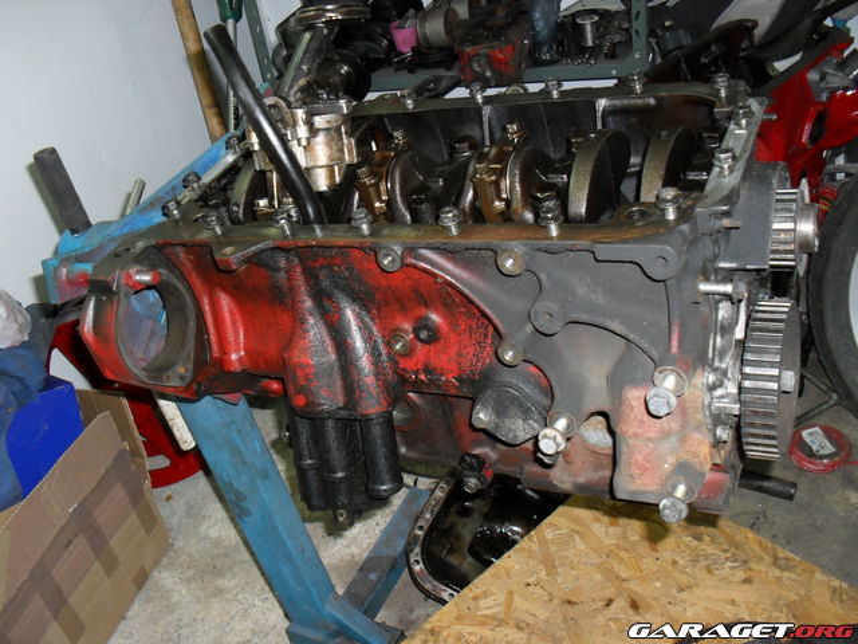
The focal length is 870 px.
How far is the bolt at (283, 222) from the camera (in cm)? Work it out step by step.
Edges: (276, 209), (290, 235)
True size ~ 2.2 cm
Apparent size = sqrt((290 - 276)**2 + (235 - 209)**2) = 30 px
Depth = focal length * true size / apparent size = 870 * 2.2 / 30 = 63.8 cm
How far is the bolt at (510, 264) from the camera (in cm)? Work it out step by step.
Edges: (496, 262), (525, 262)
True size ~ 2.0 cm
Apparent size = 525 - 496 = 29 px
Depth = focal length * true size / apparent size = 870 * 2.0 / 29 = 60.0 cm
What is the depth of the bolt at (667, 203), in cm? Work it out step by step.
Edges: (668, 187), (668, 220)
True size ~ 2.1 cm
Apparent size = 220 - 187 = 33 px
Depth = focal length * true size / apparent size = 870 * 2.1 / 33 = 55.4 cm
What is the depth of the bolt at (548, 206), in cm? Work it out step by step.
Edges: (546, 184), (551, 236)
True size ~ 3.5 cm
Apparent size = sqrt((551 - 546)**2 + (236 - 184)**2) = 52 px
Depth = focal length * true size / apparent size = 870 * 3.5 / 52 = 58.6 cm
